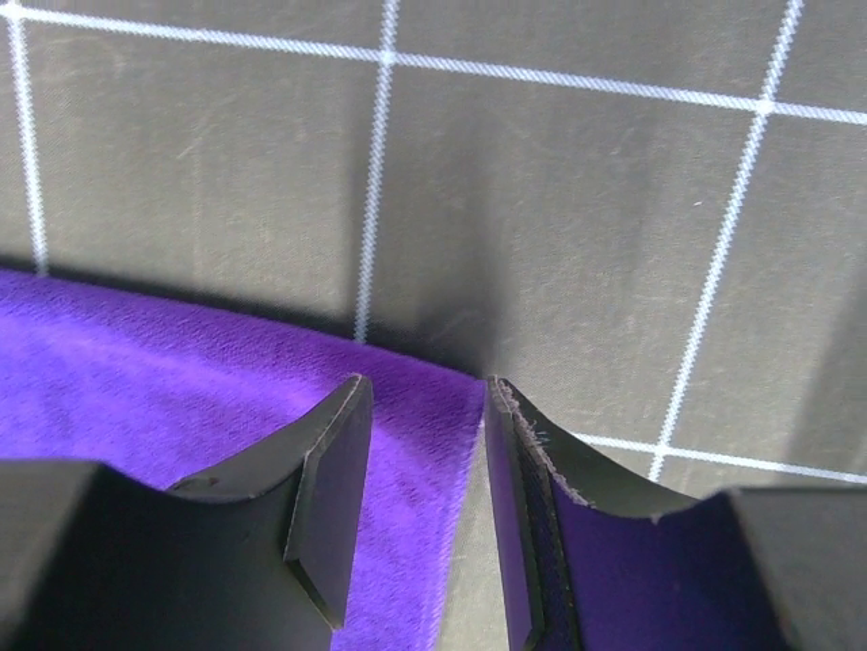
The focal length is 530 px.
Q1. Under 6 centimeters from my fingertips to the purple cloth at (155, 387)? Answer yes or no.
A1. no

